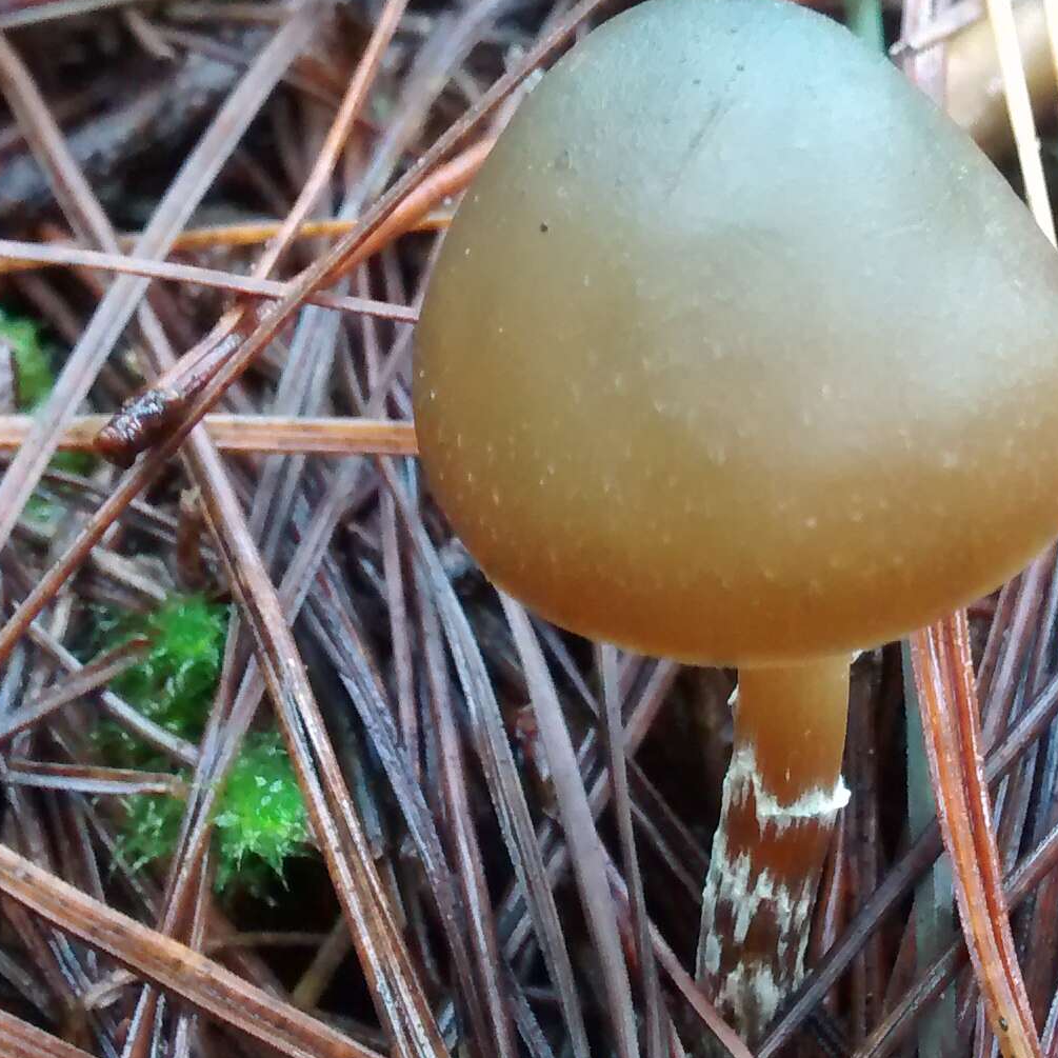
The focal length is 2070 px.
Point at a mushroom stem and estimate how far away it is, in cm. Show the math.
Position in the image: (774, 836)
Opposite edges: (740, 1038), (803, 662)
Apparent span = sqrt((803 - 740)**2 + (1038 - 662)**2) = 381 px
Physical span ~ 1.6 cm
Distance from the camera = focal length * physical span / apparent span = 2070 * 1.6 / 381 = 8.7 cm
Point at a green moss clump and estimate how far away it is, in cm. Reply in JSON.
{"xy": [236, 825], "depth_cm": 9.0}
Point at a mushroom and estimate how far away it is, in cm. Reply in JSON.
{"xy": [752, 392], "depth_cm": 6.8}
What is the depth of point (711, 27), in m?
0.072
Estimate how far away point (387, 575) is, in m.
0.098
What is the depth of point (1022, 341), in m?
0.071
